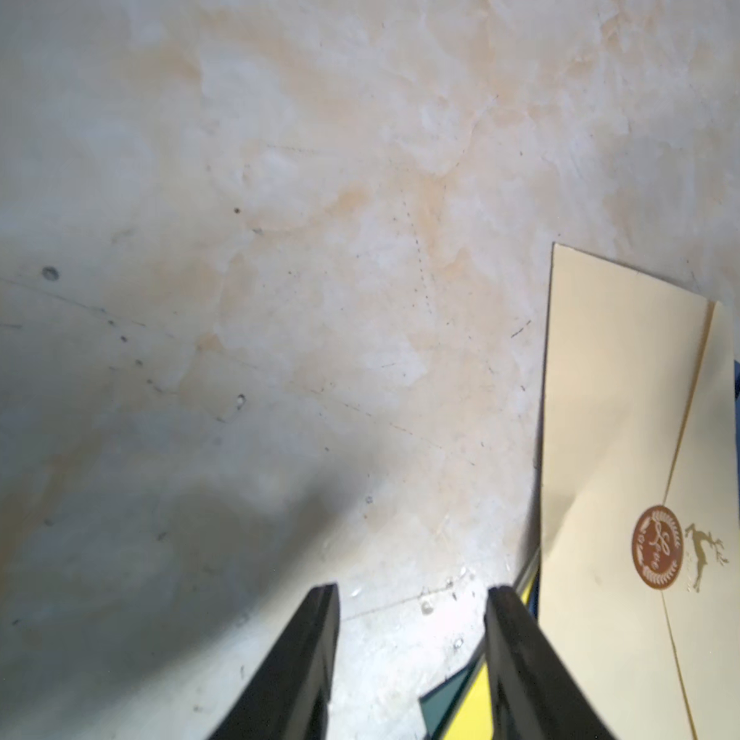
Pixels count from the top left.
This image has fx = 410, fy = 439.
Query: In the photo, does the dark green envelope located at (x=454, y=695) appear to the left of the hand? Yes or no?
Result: No.
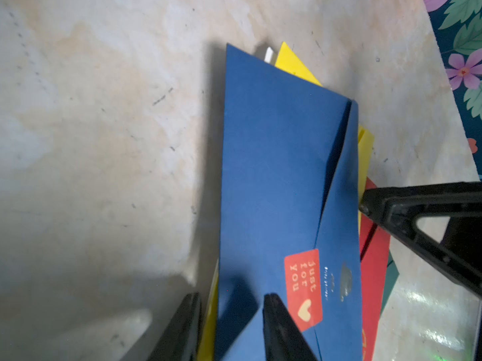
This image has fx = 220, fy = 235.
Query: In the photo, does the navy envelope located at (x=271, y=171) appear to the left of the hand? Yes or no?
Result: No.
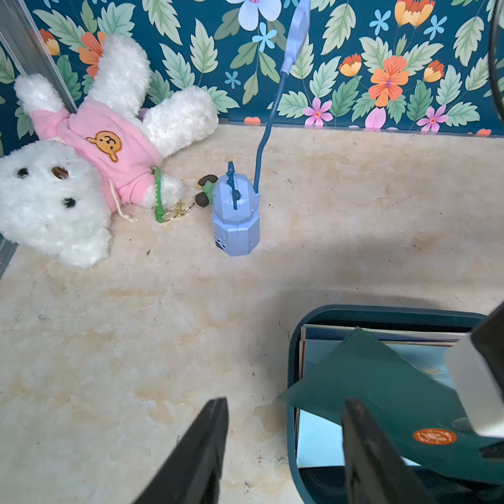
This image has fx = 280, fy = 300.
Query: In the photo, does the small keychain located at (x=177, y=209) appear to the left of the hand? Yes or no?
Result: Yes.
